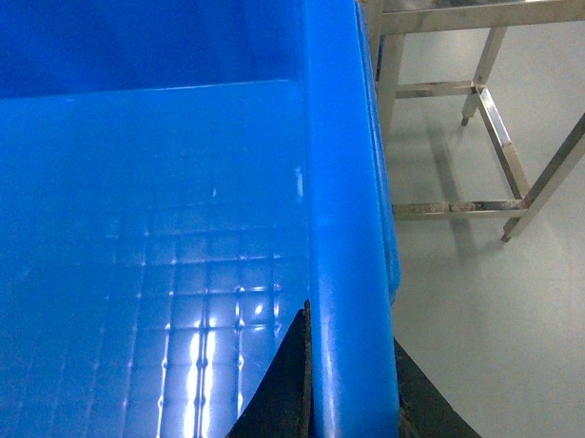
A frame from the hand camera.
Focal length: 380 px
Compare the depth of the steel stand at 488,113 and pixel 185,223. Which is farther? steel stand at 488,113
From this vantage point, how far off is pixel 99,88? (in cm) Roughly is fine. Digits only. 30
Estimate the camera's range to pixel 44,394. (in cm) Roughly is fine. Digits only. 22
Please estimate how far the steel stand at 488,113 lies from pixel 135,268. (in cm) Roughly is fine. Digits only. 134
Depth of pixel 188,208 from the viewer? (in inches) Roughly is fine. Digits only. 10
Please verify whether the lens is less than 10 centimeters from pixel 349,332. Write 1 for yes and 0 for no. 1
